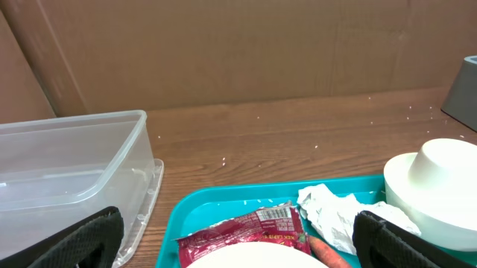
1. Relative to the white napkin @ column 330, row 211, is the camera's pointing error a leftward one?
[a] yes [b] no
a
2. Suppose the white napkin @ column 330, row 211 and a cup placed at the exact middle of the image trade positions. Which way does the cup travel, left or right?
[a] right [b] left
a
